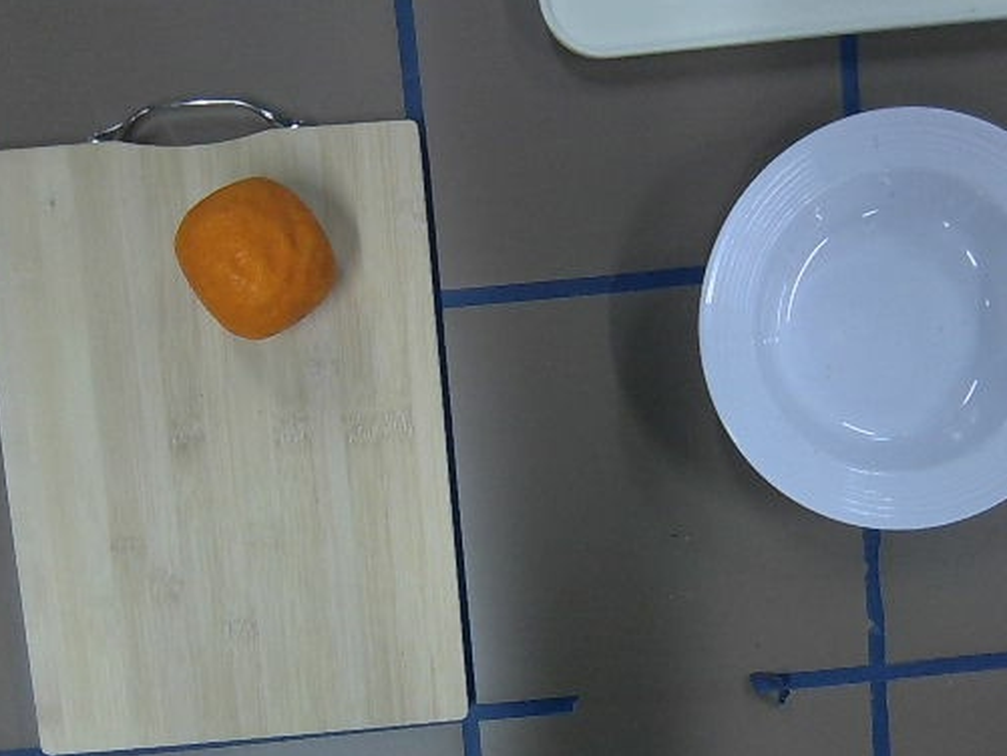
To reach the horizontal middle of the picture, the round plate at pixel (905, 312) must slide left.
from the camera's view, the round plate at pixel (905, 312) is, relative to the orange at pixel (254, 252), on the right.
